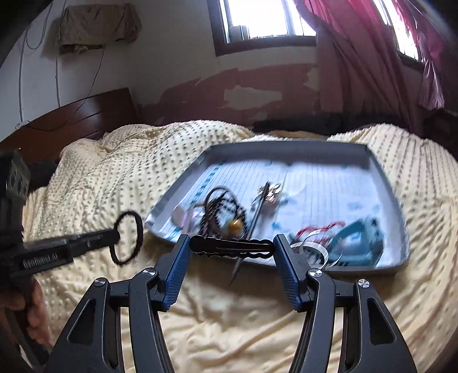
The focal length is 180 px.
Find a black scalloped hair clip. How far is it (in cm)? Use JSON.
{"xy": [217, 244], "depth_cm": 11.2}
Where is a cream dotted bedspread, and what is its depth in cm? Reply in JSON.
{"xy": [114, 161], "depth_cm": 47.7}
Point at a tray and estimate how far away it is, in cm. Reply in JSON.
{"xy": [286, 146], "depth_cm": 33.1}
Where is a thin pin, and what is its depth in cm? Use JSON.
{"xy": [255, 218], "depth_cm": 23.6}
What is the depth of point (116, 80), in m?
1.057
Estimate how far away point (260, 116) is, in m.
1.048
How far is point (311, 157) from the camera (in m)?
0.313
